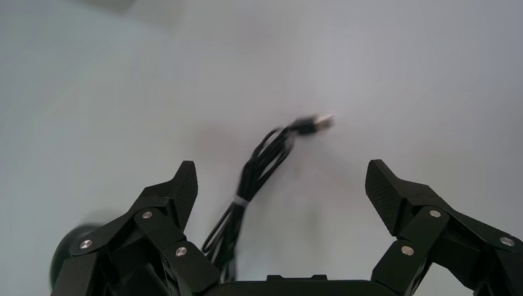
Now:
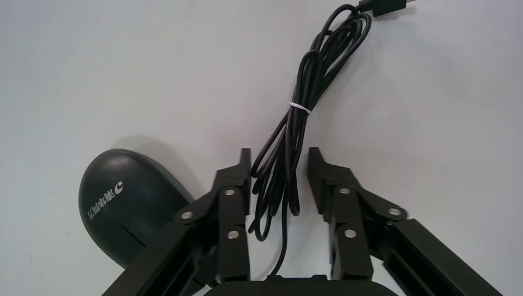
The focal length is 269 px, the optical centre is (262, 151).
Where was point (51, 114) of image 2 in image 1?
[36, 192]
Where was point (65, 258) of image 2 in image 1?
out of view
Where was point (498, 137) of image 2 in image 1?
[383, 236]
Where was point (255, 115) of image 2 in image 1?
[214, 208]
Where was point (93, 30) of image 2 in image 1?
[87, 128]
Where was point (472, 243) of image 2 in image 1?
out of view
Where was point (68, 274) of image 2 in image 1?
out of view
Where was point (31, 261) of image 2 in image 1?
out of view
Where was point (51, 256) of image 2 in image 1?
out of view
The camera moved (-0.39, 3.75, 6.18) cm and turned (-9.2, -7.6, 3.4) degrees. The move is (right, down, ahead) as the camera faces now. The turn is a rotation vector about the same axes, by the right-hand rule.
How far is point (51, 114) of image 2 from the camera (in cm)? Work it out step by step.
Same point in image 1: (36, 192)
Lens distortion: small
Corrected for the turn = (36, 192) rotated by (9.2, 7.6, -3.4) degrees = (95, 158)
Disparity in x = 95 - 51 = 44 px
Pixels from centre = 95 - 262 = -167 px
Depth = (focal length × move right - pixels from centre × move ahead) / disparity = (269 × (-0.39) - (-167) × 6.18) / 44 = (-104.91 - (-1032.06)) / 44 = 927.15 / 44 = 21.1 cm
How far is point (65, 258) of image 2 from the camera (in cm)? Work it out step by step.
Same point in image 1: out of view, so can't triangulate
Depth by eye ≈ 22.1 cm
